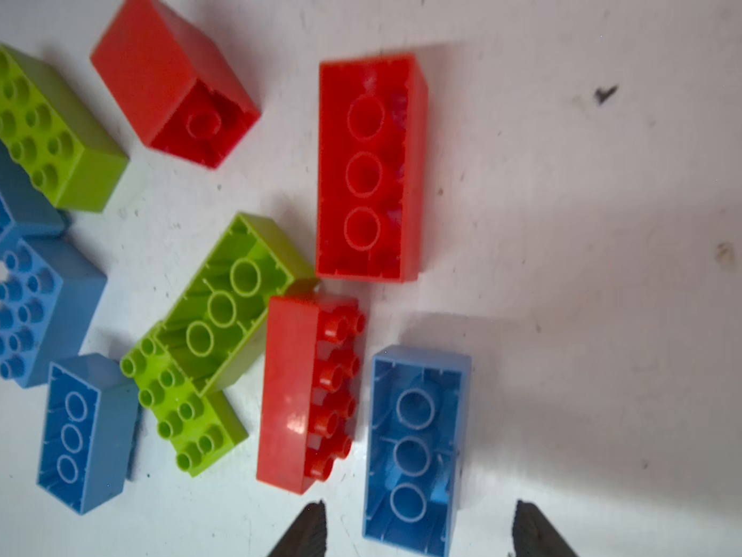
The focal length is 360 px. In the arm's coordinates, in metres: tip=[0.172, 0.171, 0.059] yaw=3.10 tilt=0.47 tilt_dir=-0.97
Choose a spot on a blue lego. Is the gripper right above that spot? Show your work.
Blue lego: pixel (419, 379)
Spot straight below the gripper: (438, 464)
Offset right in the image ≈ -0.006 m
Offset up in the image ≈ 0.028 m
Image right, in the arm's axes = (cos(yaw), sin(yaw)) = (cos(3.10), sin(3.10)) = (-0.999, 0.042)
Image up, in the arm's axes = (-sin(yaw), cos(yaw)) = (-0.042, -0.999)
Move = offset right * image right + offset up * image up = -0.006 * (-0.999, 0.042) + 0.028 * (-0.042, -0.999) = (0.005, -0.028) m
New position = tip + move = (0.172, 0.171) + (0.005, -0.028) = (0.177, 0.143) m
Distance to move = sqrt(0.005^2 + (-0.028)^2) = 0.028 m
Lined up (within 0.02 m)? 0.028 >= 0.02, so no
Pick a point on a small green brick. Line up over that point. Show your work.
Small green brick: pixel (39, 118)
Spot straight below the gripper: (438, 464)
Offset right in the image ≈ -0.168 m
Offset up in the image ≈ 0.123 m
Image right, in the arm's axes = (cos(yaw), sin(yaw)) = (cos(3.10), sin(3.10)) = (-0.999, 0.042)
Image up, in the arm's axes = (-sin(yaw), cos(yaw)) = (-0.042, -0.999)
Move = offset right * image right + offset up * image up = -0.168 * (-0.999, 0.042) + 0.123 * (-0.042, -0.999) = (0.163, -0.130) m
New position = tip + move = (0.172, 0.171) + (0.163, -0.130) = (0.335, 0.041) m
Distance to move = sqrt(0.163^2 + (-0.130)^2) = 0.208 m
Lined up to begin with (within 0.02 m)? 0.208 >= 0.02, so no
